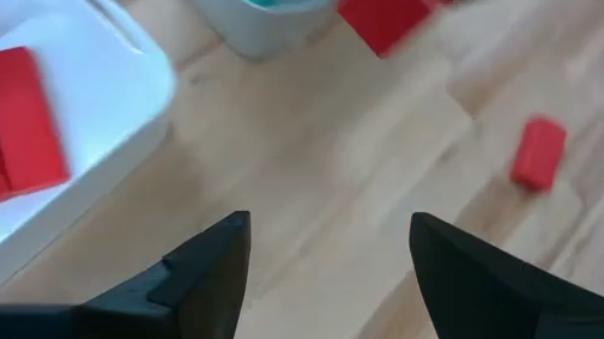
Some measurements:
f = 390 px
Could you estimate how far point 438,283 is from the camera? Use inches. Close to 3.6 in.
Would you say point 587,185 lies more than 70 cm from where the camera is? Nope.
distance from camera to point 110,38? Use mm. Maybe 265 mm.
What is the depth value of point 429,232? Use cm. Its depth is about 9.5 cm.
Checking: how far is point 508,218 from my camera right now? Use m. Close to 0.321 m.
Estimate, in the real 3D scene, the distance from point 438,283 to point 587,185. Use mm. About 340 mm.
